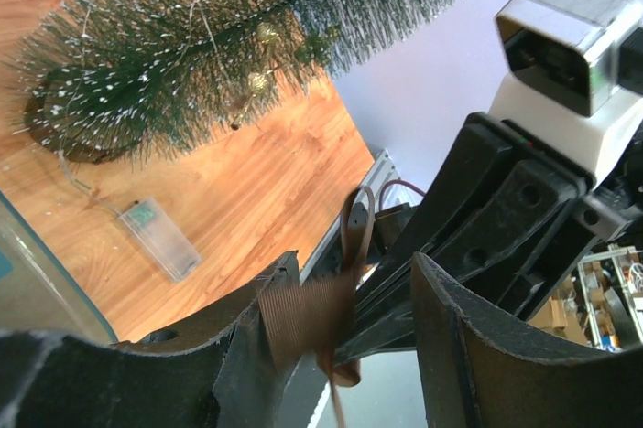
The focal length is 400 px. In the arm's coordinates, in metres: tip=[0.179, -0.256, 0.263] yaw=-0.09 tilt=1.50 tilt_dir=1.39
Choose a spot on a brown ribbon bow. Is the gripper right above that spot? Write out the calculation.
Brown ribbon bow: at (308, 311)
Spot straight below the gripper: (64, 351)
Offset right in the picture ~ -0.013 m (as if seen from straight overhead; perspective puts the point's pixel right of the landing spot)
Offset up in the picture ~ -0.022 m (as if seen from straight overhead; perspective puts the point's pixel above the landing spot)
Picture right, in the arm's axes = (cos(yaw), sin(yaw)) = (cos(-0.09), sin(-0.09)) = (0.996, -0.090)
Picture up, in the arm's axes = (-sin(yaw), cos(yaw)) = (0.090, 0.996)
Move = offset right * picture right + offset up * picture up = -0.013 * (0.996, -0.090) + (-0.022) * (0.090, 0.996) = (-0.015, -0.021) m
Goal = tip + move = (0.179, -0.256) + (-0.015, -0.021) = (0.164, -0.277) m
Distance to move = sqrt((-0.015)**2 + (-0.021)**2) = 0.026 m
Lined up (within 0.02 m)? 0.026 >= 0.02, so no
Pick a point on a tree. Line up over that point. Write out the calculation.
Tree: at (154, 62)
Spot straight below the gripper: (64, 351)
Offset right in the picture ~ -0.063 m (as if seen from straight overhead; perspective puts the point's pixel right of the landing spot)
Offset up in the picture ~ 0.127 m
Picture right, in the arm's axes = (cos(yaw), sin(yaw)) = (cos(-0.09), sin(-0.09)) = (0.996, -0.090)
Picture up, in the arm's axes = (-sin(yaw), cos(yaw)) = (0.090, 0.996)
Move = offset right * picture right + offset up * picture up = -0.063 * (0.996, -0.090) + 0.127 * (0.090, 0.996) = (-0.051, 0.132) m
Goal = tip + move = (0.179, -0.256) + (-0.051, 0.132) = (0.128, -0.124) m
Distance to move = sqrt((-0.051)**2 + 0.132**2) = 0.142 m
Lined up to begin with (within 0.02 m)? 0.142 >= 0.02, so no
